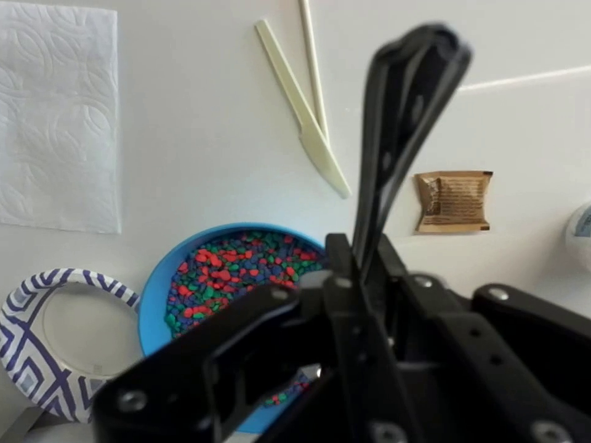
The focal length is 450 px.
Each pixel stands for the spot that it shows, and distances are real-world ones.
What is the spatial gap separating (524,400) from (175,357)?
6.6 centimetres

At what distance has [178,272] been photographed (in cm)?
34.8

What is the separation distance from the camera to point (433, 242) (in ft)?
1.245

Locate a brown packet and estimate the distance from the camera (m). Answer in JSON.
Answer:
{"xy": [454, 202], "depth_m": 0.363}

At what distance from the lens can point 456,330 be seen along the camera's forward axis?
0.328 feet

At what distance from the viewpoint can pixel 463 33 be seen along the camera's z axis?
33.1 cm

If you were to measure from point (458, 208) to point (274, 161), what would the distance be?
151mm

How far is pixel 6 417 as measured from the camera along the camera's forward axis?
446mm

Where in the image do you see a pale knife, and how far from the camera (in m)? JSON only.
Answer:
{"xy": [300, 108], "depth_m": 0.345}

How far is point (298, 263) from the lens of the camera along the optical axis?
34.0cm

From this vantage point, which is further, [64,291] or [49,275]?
[64,291]

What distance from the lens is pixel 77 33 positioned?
13.25 inches

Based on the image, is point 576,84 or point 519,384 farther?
point 576,84

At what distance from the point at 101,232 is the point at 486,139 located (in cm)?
32.2

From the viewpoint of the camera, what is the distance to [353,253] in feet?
0.506

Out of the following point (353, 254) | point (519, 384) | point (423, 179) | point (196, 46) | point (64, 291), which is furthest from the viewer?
point (64, 291)

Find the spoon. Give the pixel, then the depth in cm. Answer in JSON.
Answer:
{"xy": [399, 123], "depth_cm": 12.9}

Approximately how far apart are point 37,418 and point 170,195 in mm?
259

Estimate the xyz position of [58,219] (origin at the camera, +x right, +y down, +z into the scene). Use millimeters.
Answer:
(-204, -2, 380)

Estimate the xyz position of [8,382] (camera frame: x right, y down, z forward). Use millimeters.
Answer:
(-285, 160, 434)
